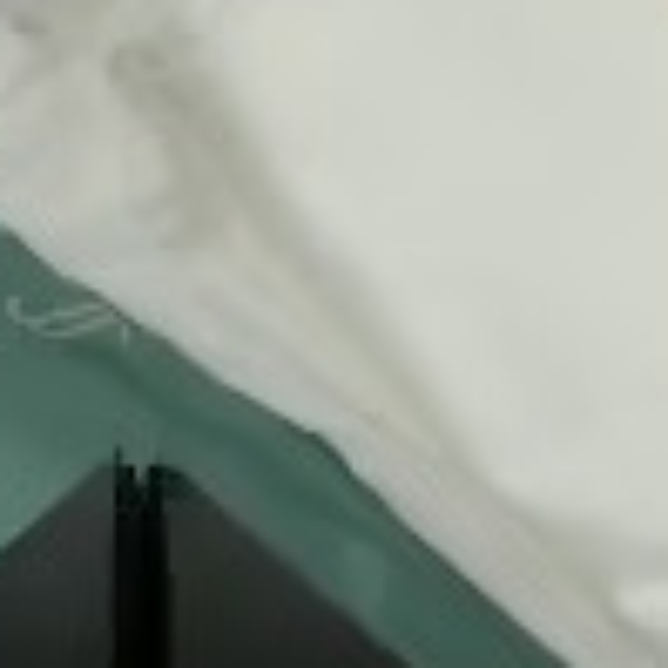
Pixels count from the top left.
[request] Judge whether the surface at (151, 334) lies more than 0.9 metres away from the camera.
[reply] no
